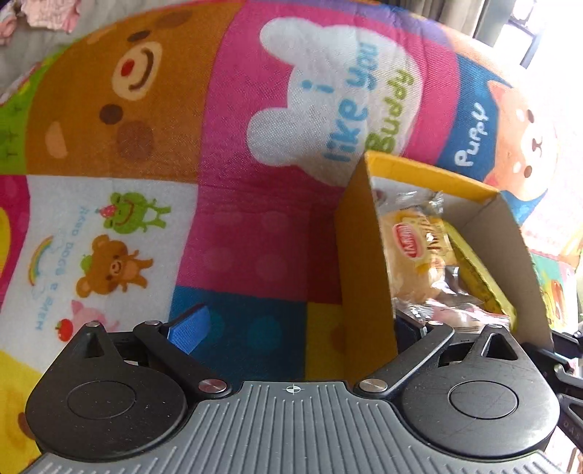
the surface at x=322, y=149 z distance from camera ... 22.3 centimetres.
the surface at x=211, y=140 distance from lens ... 21.3 centimetres.
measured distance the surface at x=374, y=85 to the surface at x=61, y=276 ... 31.0 centimetres.
